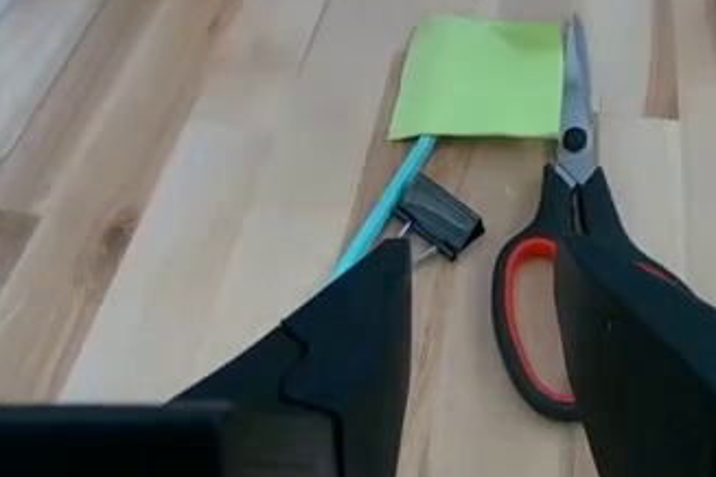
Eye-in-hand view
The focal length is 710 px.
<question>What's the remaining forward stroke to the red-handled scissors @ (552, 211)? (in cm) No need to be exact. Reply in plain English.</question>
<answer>Looking down the gripper's axis, the fingertips are behind the red-handled scissors @ (552, 211) by 16cm.</answer>
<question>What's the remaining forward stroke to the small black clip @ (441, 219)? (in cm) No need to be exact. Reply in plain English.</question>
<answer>Looking down the gripper's axis, the fingertips are behind the small black clip @ (441, 219) by 16cm.</answer>
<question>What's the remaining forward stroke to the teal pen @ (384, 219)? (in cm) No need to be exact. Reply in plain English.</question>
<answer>Looking down the gripper's axis, the fingertips are behind the teal pen @ (384, 219) by 17cm.</answer>
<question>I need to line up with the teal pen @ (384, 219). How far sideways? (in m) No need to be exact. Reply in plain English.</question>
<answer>The side-to-side move that centers the gripper on the teal pen @ (384, 219) is 0.03m to the left.</answer>
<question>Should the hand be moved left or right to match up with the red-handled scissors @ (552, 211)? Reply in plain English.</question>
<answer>Relative to the end effector, the red-handled scissors @ (552, 211) falls on the right.</answer>
